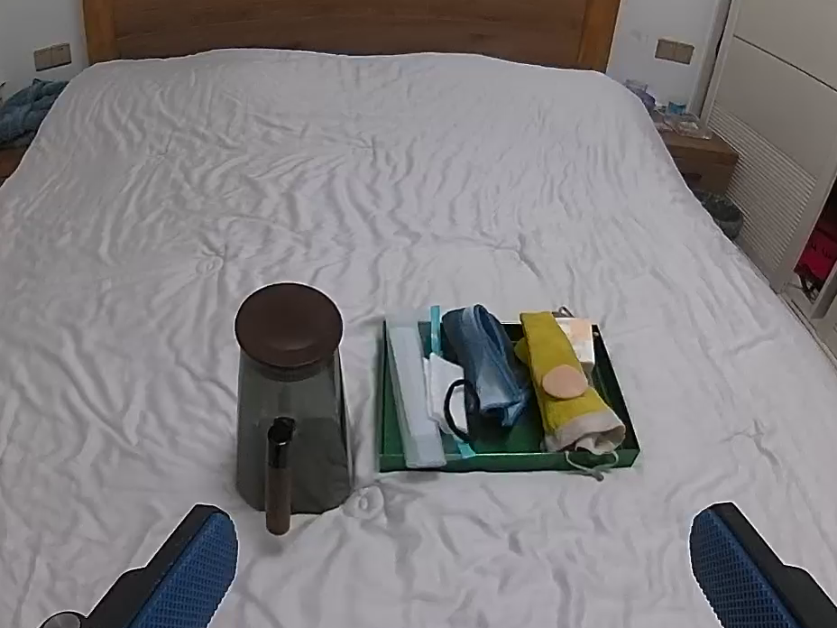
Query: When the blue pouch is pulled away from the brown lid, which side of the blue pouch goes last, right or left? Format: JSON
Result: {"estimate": "left"}
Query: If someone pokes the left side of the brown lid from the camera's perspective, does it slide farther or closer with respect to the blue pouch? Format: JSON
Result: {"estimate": "closer"}
